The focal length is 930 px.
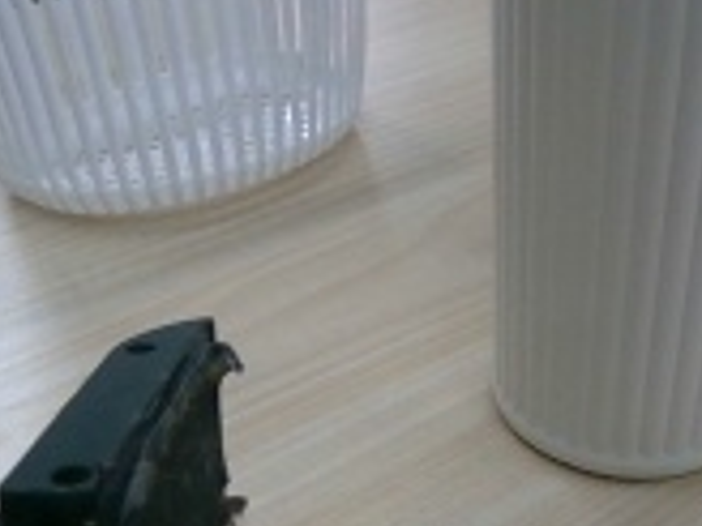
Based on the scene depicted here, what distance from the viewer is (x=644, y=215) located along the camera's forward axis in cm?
14.6

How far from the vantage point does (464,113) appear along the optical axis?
35.1 centimetres

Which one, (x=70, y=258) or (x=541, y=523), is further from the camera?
(x=70, y=258)

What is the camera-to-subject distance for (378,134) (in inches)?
13.30

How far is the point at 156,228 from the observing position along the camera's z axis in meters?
0.28

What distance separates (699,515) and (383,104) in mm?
230

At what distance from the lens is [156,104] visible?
0.26 meters

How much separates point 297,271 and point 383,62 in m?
0.18

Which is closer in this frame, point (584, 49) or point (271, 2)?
point (584, 49)

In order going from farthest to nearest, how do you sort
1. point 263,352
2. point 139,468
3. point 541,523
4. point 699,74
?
point 263,352 → point 541,523 → point 699,74 → point 139,468

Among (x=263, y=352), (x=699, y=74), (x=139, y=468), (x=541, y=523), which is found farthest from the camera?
(x=263, y=352)

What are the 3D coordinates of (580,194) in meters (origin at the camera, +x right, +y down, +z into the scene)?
(0.037, -0.011, 0.150)

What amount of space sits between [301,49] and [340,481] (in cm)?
14.2

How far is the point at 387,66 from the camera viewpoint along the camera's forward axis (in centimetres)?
40.3

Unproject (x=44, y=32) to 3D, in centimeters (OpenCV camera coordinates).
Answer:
(-7.9, -5.9, 24.8)

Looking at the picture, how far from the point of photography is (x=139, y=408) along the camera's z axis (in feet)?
0.27

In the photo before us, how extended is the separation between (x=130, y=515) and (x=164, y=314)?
6.66 inches

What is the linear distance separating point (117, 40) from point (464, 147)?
126mm

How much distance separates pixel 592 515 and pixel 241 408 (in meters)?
0.08

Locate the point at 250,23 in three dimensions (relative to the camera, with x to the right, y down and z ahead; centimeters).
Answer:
(-2.7, -6.6, 26.3)

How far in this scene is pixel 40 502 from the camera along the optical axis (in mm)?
69

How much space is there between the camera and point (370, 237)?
0.27 m

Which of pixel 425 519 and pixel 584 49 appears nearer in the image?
pixel 584 49
